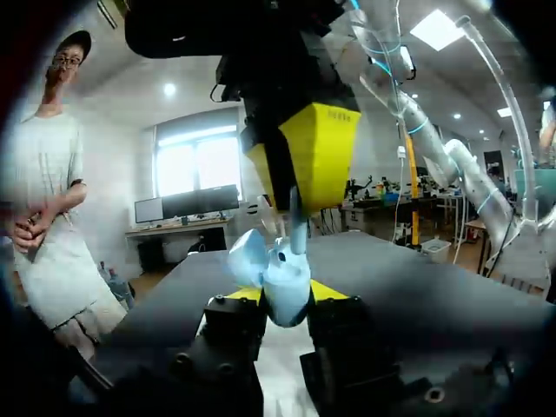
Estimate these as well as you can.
**Camera distance of the spot at pixel column 183, row 249? (in metres) Just the number.**
2.45

**need distance the spot at pixel column 233, row 224 to the spot at pixel column 163, row 148
(in metres) Just the number.**
1.85

**What's the depth of the spot at pixel column 430, row 276 in this frame? (in metres) Just the number.**
0.25

**Can you tell how far the spot at pixel column 233, row 224 is from the camera? (in metres) Just the number.**
2.58

**Is the spot at pixel column 210, row 207 further back in the scene than the spot at pixel column 387, row 160?**
No

**What's the distance from my viewpoint to the spot at pixel column 163, row 148? (in metres) Just the number.**
2.50

